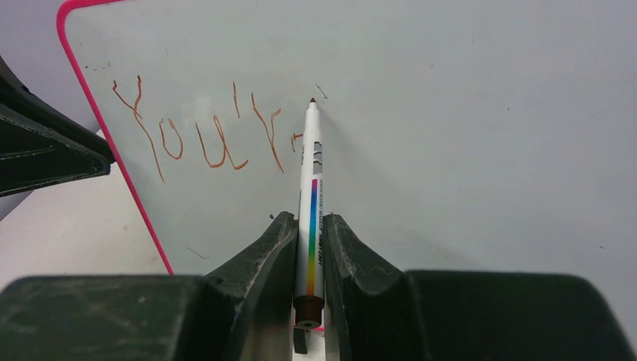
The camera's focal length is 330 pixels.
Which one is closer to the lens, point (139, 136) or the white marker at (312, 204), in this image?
The white marker at (312, 204), I think.
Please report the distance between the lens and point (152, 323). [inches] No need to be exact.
Point (152, 323) sits about 1in away.
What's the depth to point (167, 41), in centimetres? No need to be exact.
Roughly 20cm.
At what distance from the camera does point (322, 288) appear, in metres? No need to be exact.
0.11m or so.
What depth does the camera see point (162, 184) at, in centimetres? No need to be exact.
Point (162, 184) sits about 26cm away.
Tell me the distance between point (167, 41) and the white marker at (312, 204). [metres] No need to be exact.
approx 0.15m
